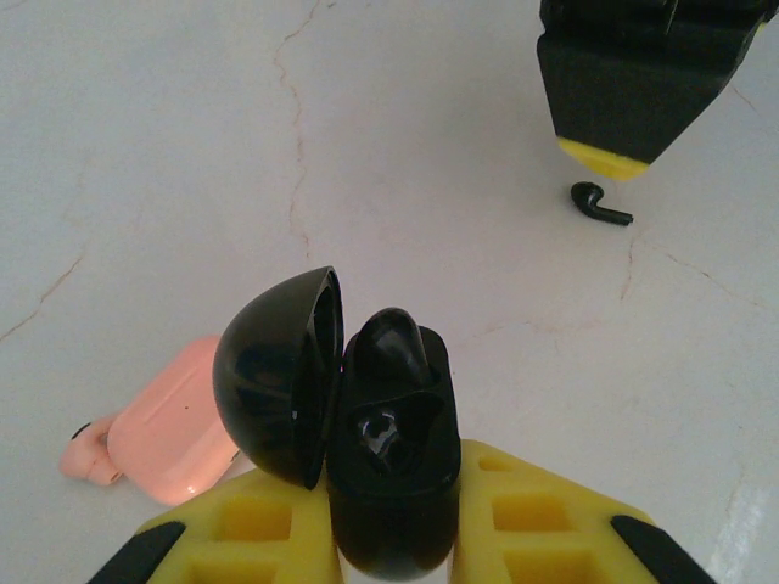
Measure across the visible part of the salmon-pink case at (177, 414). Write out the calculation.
True size ≈ 4.3 cm
Endpoints: (148, 386), (230, 464)
Size in the image = sqrt((230 - 148)^2 + (464 - 386)^2) = 113 px
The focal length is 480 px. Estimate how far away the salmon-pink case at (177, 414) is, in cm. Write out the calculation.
Distance = focal length * true size / size in the image = 480 * 4.3 / 113 = 18.3 cm
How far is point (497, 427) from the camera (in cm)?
18.8
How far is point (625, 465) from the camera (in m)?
0.181
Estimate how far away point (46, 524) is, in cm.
17.2
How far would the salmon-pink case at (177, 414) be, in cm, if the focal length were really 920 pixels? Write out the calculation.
Distance = focal length * true size / size in the image = 920 * 4.3 / 113 = 35.0 cm
